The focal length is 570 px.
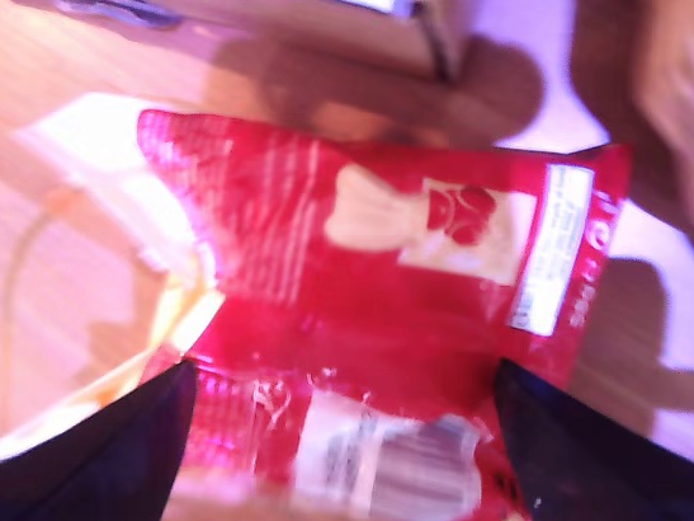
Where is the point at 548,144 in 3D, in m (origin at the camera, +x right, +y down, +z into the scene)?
(0.050, -0.029, 0.145)

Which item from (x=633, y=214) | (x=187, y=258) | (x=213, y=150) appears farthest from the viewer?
(x=187, y=258)

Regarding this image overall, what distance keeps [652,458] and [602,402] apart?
64 millimetres

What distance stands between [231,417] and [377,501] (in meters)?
0.036

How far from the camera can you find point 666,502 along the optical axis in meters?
0.077

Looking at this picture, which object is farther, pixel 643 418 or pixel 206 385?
pixel 643 418

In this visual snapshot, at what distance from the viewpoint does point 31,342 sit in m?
0.183

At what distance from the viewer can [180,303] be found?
0.171 meters

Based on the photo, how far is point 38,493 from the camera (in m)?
0.077

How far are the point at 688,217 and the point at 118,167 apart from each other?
0.154 m

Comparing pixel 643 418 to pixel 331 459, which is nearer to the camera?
pixel 331 459

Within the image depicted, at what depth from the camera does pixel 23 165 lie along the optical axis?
0.580ft

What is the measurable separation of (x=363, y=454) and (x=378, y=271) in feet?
0.128

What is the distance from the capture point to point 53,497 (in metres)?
0.077

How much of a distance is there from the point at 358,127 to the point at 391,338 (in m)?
0.064

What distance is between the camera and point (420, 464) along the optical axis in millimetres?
121

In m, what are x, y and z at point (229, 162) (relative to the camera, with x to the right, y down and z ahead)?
(-0.024, -0.020, 0.117)

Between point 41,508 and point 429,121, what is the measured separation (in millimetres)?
119

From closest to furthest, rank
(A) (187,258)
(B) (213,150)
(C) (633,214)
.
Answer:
(B) (213,150) → (C) (633,214) → (A) (187,258)

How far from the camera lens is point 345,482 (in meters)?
0.122

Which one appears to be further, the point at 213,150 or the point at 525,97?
the point at 525,97

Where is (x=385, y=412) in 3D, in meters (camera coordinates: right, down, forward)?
(0.008, 0.032, 0.121)

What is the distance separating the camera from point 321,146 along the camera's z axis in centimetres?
11.8
